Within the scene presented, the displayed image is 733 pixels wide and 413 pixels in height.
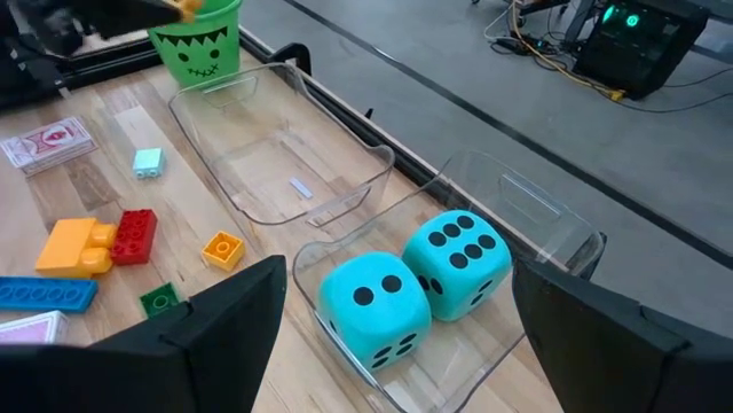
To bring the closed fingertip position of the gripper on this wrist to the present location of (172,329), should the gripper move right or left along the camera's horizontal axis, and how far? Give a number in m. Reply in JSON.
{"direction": "left", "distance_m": 0.044}

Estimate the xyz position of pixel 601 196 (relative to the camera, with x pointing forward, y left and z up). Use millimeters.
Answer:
(1866, -1186, 55)

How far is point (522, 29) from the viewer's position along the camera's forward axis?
120.20 inches

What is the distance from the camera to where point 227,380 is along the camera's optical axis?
0.237 feet

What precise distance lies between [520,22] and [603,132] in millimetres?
1365

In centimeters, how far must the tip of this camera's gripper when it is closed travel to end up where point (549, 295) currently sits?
3.9

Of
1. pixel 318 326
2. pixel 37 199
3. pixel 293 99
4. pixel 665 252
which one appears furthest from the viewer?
pixel 665 252

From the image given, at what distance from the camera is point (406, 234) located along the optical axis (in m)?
0.466

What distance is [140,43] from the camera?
27.23 inches

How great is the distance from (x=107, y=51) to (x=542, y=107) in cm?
238.0

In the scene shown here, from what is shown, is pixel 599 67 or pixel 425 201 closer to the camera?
pixel 425 201

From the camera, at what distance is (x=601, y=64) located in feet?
8.422

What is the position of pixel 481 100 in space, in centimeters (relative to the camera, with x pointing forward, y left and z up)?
(240.5, -74.2, 69.4)

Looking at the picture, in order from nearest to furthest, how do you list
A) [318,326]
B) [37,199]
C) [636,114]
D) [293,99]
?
[318,326] → [37,199] → [293,99] → [636,114]

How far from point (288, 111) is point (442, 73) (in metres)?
2.234

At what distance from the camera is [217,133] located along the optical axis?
567mm

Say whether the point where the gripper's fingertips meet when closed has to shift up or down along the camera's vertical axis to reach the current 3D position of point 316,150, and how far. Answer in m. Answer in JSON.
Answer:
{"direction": "up", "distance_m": 0.103}

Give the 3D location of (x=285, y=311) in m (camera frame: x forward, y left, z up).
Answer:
(0.390, 0.085, -0.109)

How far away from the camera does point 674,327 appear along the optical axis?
65 mm

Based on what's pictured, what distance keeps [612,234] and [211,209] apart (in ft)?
5.948

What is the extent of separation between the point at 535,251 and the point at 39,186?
63.0 centimetres

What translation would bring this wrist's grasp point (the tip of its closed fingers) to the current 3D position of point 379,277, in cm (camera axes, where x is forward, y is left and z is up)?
(21.8, 0.0, -4.2)

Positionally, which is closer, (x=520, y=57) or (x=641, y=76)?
(x=641, y=76)

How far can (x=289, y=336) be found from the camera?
0.373m

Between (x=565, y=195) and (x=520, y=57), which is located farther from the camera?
(x=520, y=57)

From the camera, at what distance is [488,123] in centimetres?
223.9

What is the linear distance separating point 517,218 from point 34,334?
0.499 m
